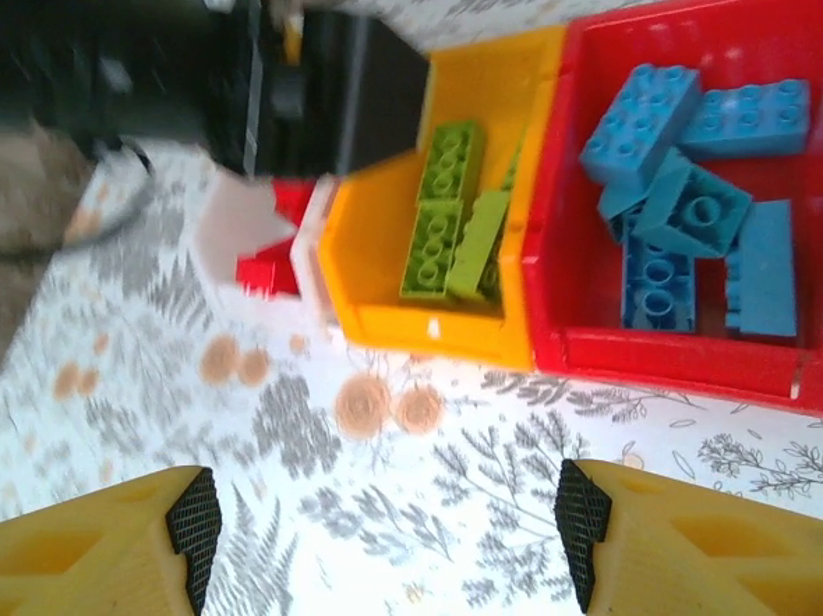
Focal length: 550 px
Prompt: Would the red bin at (656, 351) sit on the right once the photo is rotated through 180 degrees?
Response: No

Prompt: Pulling the red bin at (656, 351) to centre it in the picture: is the leading edge its left or right side?
Response: Left

